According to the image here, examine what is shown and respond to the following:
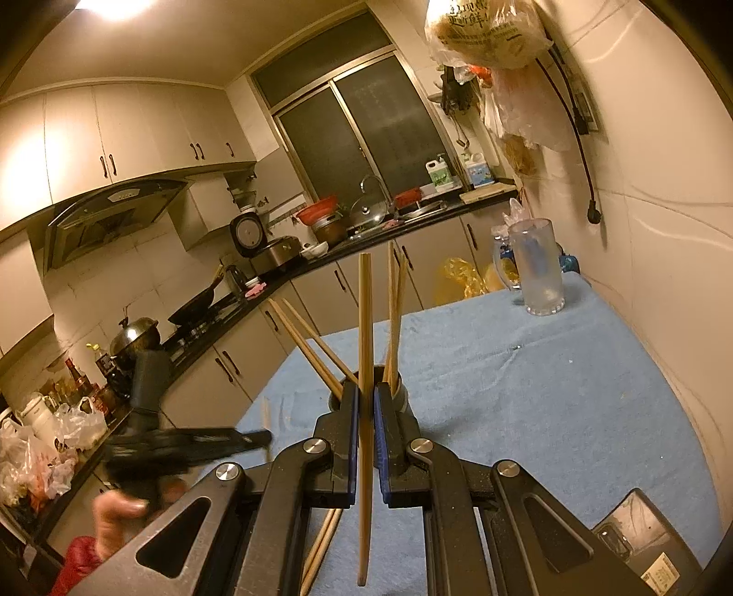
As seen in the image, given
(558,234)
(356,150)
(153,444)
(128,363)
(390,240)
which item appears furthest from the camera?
(356,150)

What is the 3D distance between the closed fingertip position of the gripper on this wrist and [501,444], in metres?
0.219

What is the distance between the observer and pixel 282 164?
1886 mm

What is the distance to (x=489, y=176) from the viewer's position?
56.89 inches

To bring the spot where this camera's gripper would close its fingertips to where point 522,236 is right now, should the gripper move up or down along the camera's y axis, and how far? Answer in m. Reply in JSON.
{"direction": "up", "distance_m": 0.160}

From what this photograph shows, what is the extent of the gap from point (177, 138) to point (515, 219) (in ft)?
6.284

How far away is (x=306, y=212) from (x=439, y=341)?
160.3 cm

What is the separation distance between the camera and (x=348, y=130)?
68.56 inches

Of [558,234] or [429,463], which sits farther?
[558,234]

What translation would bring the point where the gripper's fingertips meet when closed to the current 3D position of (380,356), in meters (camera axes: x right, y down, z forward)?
(0.034, 0.037, 0.392)

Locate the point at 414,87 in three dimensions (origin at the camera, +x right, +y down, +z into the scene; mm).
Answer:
(376, -1611, 1465)

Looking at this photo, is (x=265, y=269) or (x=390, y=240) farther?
(x=265, y=269)

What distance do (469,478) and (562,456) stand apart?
0.232m

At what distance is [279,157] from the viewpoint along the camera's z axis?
186.2 centimetres

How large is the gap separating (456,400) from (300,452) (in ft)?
1.029

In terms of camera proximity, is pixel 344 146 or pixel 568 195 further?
pixel 344 146

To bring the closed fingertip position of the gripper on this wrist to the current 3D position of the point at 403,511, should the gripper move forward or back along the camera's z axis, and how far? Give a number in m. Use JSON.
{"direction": "forward", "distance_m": 0.104}

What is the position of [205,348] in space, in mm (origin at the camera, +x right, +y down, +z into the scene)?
(-669, 134, 1071)

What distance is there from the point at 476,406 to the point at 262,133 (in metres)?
2.335

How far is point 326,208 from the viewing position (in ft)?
5.910

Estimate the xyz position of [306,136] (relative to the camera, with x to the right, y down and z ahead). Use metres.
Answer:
(-0.421, -1.392, 1.825)

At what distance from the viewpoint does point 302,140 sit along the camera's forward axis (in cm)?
184.7

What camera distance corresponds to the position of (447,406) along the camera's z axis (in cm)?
34.1

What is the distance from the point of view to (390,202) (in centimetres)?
189.7

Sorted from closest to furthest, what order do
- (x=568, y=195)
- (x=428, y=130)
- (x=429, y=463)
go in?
(x=429, y=463) → (x=568, y=195) → (x=428, y=130)

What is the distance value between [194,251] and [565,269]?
80.58 inches

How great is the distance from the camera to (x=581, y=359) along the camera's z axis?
285 mm
